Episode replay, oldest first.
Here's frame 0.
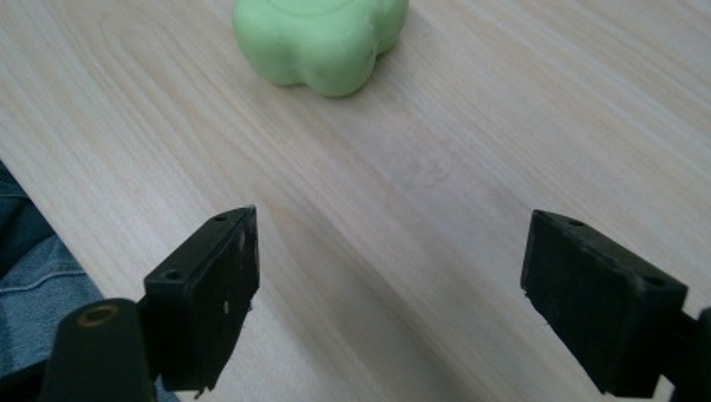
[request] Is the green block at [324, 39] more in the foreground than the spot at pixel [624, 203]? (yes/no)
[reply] yes
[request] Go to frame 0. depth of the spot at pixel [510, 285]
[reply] ~13.5 centimeters
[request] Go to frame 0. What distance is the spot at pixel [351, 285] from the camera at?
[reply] ~13.6 centimeters
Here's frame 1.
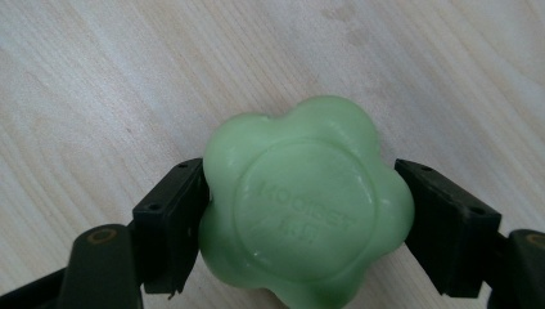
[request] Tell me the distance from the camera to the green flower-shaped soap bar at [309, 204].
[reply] ~6.8 centimeters
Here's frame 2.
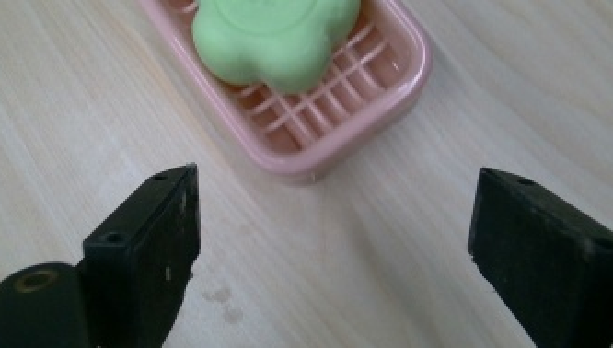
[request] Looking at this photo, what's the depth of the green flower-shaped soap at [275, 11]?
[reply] ~13.9 centimeters
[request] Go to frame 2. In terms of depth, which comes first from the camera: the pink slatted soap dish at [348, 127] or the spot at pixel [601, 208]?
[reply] the pink slatted soap dish at [348, 127]
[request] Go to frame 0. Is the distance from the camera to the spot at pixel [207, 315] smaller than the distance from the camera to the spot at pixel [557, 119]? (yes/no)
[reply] yes
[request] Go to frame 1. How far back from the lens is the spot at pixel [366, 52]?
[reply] ~10.8 centimeters
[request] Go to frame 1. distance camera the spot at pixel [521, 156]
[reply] ~11.3 centimeters
